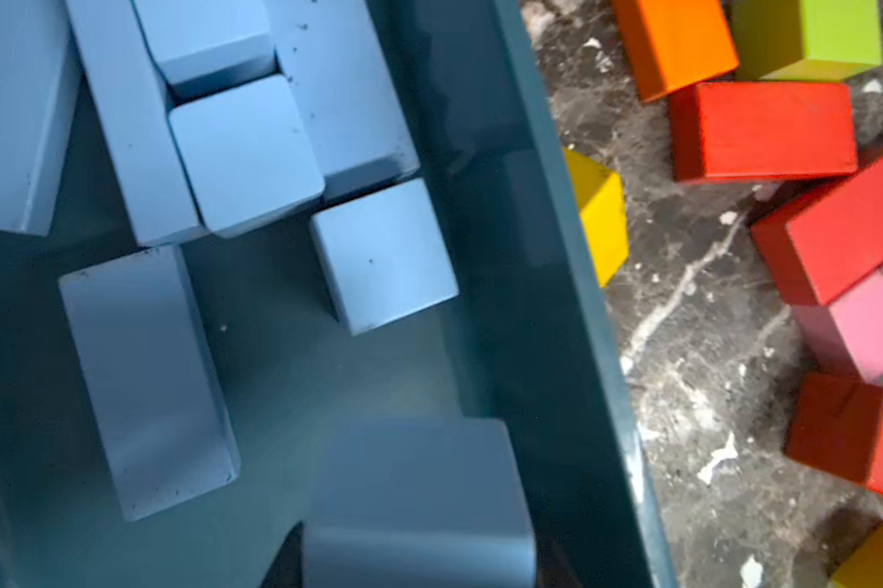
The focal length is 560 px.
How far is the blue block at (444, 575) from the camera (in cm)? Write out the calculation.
Real size ≈ 3.0 cm
Edges: (303, 568), (535, 580)
Size in the image = √((535 − 303)² + (580 − 568)²) = 232 px
Depth = focal length × real size / size in the image = 560 × 3.0 / 232 = 7.2 cm
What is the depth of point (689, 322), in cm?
19.2
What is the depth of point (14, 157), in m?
0.141
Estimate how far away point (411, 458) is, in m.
0.087
